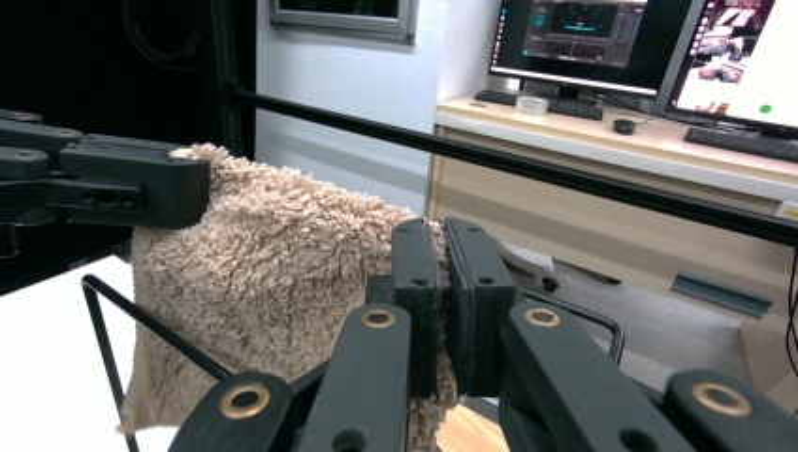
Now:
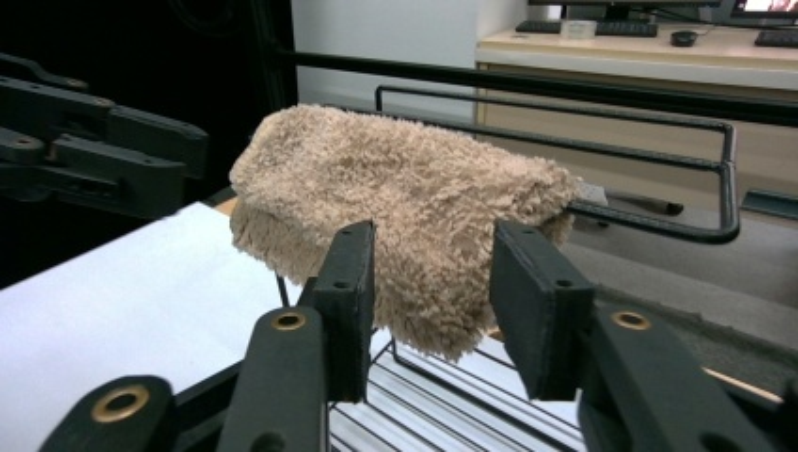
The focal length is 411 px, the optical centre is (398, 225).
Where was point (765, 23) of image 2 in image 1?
[693, 120]
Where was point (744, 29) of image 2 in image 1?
[676, 122]
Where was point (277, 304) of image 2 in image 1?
hidden
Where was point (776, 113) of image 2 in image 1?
[699, 212]
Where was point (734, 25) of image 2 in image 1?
[669, 118]
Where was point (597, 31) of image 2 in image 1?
[549, 108]
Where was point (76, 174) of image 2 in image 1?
moved
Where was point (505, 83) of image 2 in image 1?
[457, 152]
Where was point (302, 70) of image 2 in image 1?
[261, 113]
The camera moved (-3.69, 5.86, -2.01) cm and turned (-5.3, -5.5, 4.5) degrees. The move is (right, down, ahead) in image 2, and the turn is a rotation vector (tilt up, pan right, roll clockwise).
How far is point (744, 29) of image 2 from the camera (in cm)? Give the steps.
In image 1: (676, 122)
Lens distortion: small
Without the rotation = (676, 122) rotated by (5.3, 5.5, -4.5) degrees = (736, 45)
Disparity in y = 45 - 29 = 16 px
Pixels from centre = 45 - 225 = -180 px
Depth = (focal length * move down - pixels from centre * move ahead) / disparity = (411 * 5.86 - (-180) * (-2.01)) / 16 = (2408.46 - 361.8) / 16 = 2046.66 / 16 = 127.9 cm
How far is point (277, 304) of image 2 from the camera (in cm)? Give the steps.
In image 1: hidden, so can't triangulate
Estimated depth ~ 47.4 cm
